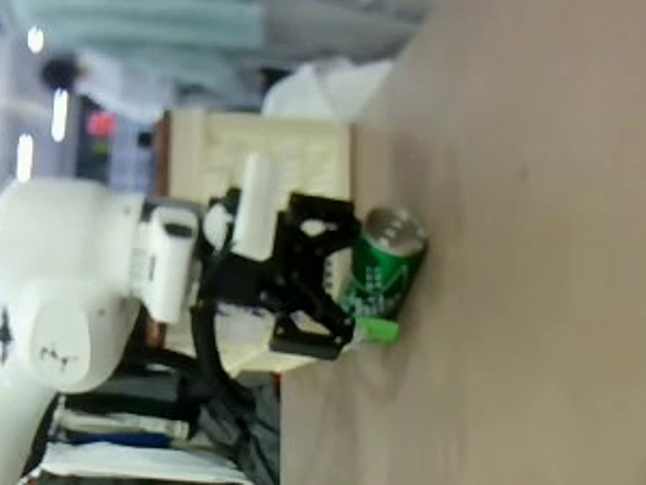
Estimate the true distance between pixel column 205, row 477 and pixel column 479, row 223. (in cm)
159.8 centimeters or so.
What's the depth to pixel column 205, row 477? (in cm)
Pixel column 205, row 477 sits about 196.0 centimeters away.
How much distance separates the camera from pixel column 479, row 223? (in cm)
Somewhere near 54.8 centimeters.
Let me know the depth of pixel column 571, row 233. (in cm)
Looks like 42.6 centimeters.
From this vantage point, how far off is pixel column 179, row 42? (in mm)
Roughly 1795 millimeters from the viewpoint.
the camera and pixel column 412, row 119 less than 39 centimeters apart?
No
